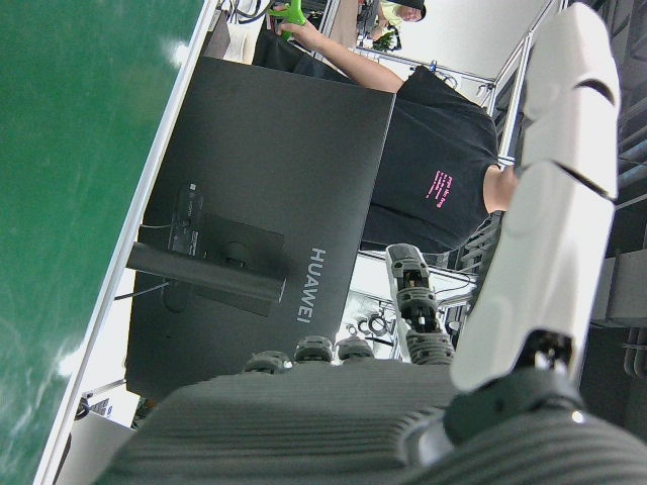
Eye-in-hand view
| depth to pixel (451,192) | 131.5 centimetres |
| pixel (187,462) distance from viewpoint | 7.4 centimetres |
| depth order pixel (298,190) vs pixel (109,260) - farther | pixel (298,190) |
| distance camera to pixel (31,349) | 20.5 centimetres |
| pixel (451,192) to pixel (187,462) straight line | 131.0 centimetres |
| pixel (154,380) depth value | 73.3 centimetres |
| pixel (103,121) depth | 21.3 centimetres |
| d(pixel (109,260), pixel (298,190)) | 38.5 centimetres |
